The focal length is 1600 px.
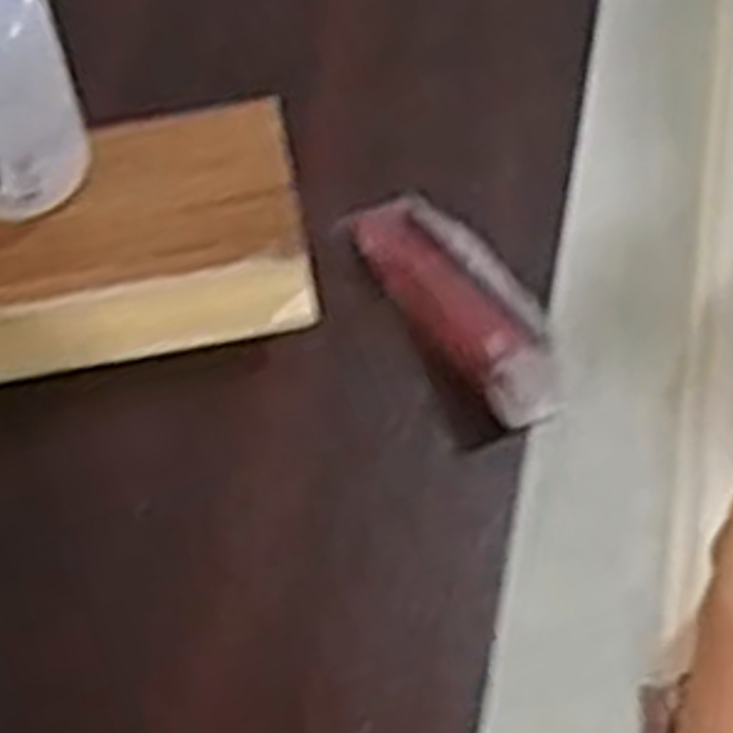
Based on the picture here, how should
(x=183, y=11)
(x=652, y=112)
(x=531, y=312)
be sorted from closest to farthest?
1. (x=531, y=312)
2. (x=652, y=112)
3. (x=183, y=11)

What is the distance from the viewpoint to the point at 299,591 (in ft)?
1.654

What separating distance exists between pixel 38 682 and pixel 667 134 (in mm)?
298

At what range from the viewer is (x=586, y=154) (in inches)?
23.02

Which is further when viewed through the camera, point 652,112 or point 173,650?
point 652,112

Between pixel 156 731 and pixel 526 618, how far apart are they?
0.117 metres

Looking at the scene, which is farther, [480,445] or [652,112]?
[652,112]

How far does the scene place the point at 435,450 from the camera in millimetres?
524

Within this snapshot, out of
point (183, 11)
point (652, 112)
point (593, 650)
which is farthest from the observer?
point (183, 11)

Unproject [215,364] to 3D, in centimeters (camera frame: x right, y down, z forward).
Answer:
(-5.2, -0.1, 55.3)

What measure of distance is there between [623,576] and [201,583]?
0.133 metres

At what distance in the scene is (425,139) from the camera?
592 mm

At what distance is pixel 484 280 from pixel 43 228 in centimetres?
15.0

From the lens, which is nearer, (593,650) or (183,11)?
(593,650)

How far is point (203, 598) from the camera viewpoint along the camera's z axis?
506mm

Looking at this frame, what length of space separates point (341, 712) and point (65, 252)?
174mm

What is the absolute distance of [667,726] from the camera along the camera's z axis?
43.9 cm

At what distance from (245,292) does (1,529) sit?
4.43 inches

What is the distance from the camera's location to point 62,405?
0.547m

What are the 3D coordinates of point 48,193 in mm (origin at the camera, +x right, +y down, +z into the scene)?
(-105, -57, 524)

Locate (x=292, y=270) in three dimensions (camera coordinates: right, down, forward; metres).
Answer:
(-0.025, -0.032, 0.537)

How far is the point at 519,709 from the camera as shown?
1.555 feet

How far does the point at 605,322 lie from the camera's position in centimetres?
54.2
